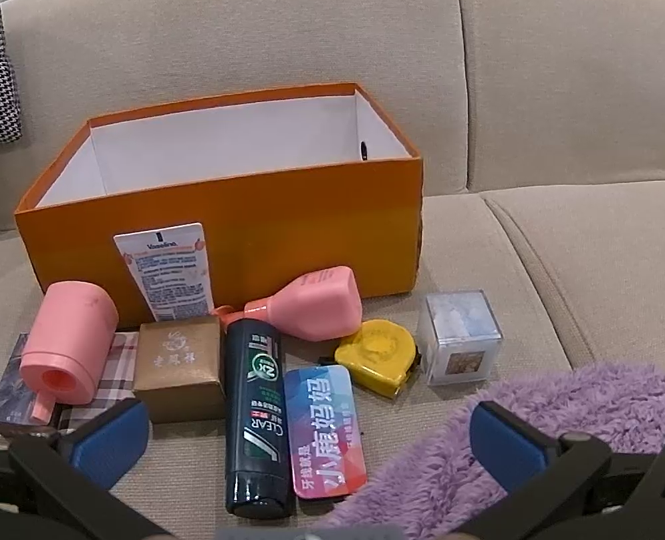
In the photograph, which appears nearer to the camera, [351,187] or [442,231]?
[351,187]

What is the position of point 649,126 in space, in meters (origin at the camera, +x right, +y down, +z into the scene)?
(0.391, -0.181, 0.512)

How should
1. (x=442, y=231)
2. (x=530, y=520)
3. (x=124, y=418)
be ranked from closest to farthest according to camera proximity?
(x=530, y=520), (x=124, y=418), (x=442, y=231)

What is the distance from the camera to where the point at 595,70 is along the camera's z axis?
0.489 metres

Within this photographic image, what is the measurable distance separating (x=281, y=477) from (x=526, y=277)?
0.885 ft

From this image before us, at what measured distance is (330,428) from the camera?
0.272 metres

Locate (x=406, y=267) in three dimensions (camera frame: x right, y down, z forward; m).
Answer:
(0.052, -0.002, 0.355)

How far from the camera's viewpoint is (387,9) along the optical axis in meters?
0.461

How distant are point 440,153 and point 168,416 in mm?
375

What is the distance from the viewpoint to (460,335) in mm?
297

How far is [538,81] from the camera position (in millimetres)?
491

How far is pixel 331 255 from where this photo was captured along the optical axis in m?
0.335

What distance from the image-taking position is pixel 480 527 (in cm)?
6.1

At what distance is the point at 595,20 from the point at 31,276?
676mm

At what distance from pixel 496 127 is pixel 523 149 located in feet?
0.135

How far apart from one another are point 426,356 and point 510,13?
392 mm

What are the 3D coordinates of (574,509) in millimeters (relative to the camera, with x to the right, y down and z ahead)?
(40, 39, 69)

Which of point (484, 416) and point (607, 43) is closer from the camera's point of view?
point (484, 416)

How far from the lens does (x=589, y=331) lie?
0.349 m

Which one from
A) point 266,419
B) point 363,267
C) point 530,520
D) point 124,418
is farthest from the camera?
point 363,267

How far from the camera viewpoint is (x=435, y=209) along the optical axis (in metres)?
0.490

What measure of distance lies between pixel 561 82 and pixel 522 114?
2.53 inches

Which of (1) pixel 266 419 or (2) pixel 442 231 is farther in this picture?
(2) pixel 442 231
